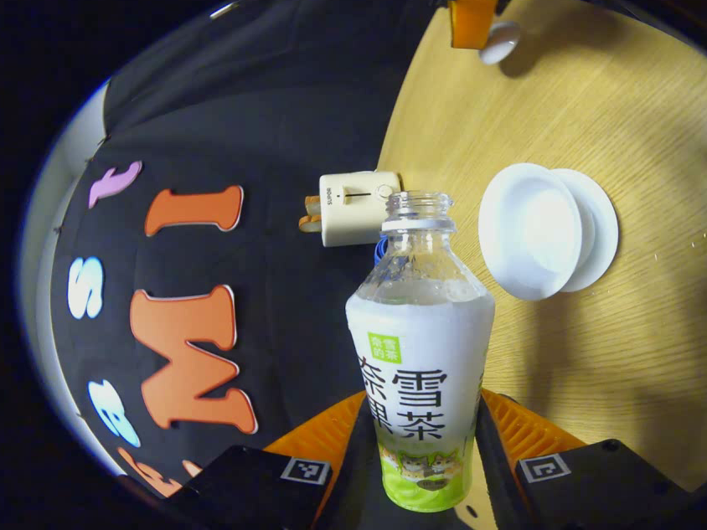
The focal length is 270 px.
Input: The spot at [265, 436] and the spot at [341, 410]: which is further from the camera? Reply in plain English.
Output: My answer is the spot at [265, 436].
Input: Distance of the spot at [238, 329] relative to the spot at [341, 410]? Reply in plain English.
Output: Somewhere around 0.536 metres.
Input: Please tell me the depth of the spot at [448, 347] as seen from the camera. Reply in plain English.
Output: 0.079 metres, roughly.
Input: Is the spot at [611, 327] or the spot at [238, 329] the nearer one? Reply in plain English.
Output: I'd say the spot at [611, 327].
Input: I need the actual distance from the spot at [447, 324] to the spot at [265, 436], not the on-screen one. Reply in plain English.
Output: I get 0.610 metres.
Input: Find the depth of the spot at [447, 324]. Reply in plain English.
Output: Depth: 0.078 metres.
Input: Give an estimate of the distance between the spot at [375, 342] and the spot at [611, 327]. Reply in plain English.
Output: About 0.184 metres, straight-line.
